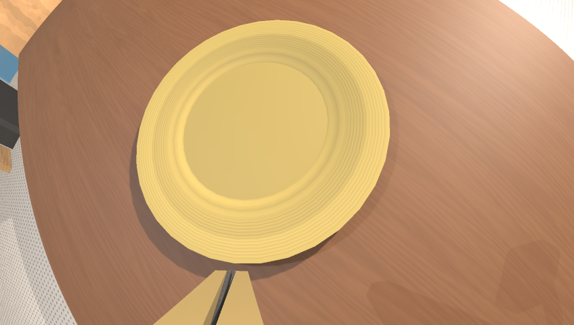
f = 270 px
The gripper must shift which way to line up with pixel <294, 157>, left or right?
right
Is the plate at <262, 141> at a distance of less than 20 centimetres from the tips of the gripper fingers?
Yes.
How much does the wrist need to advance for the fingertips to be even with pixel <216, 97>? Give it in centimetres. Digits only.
16.8
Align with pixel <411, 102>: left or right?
right
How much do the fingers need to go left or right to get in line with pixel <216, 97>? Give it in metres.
left: 0.044
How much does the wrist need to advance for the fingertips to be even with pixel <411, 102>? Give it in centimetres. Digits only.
13.2
